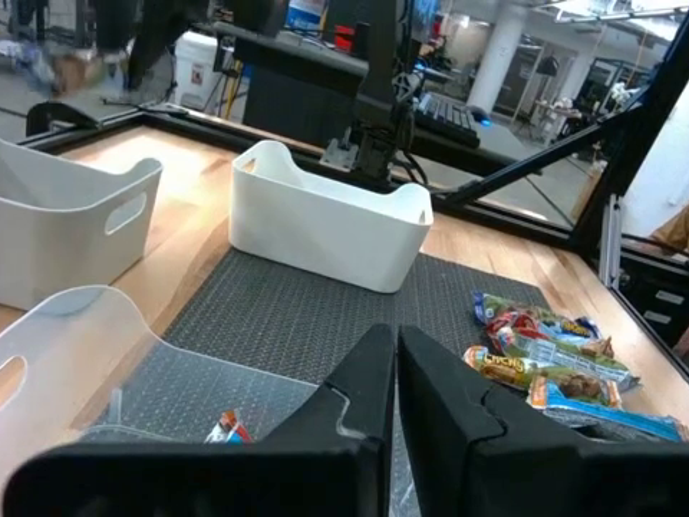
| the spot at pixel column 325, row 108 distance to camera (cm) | 115.8 |
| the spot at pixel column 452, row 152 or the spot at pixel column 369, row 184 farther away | spot at pixel column 452, row 152 |
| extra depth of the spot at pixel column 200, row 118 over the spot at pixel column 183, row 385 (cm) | 49.4 |
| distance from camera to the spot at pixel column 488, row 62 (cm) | 332.7 |
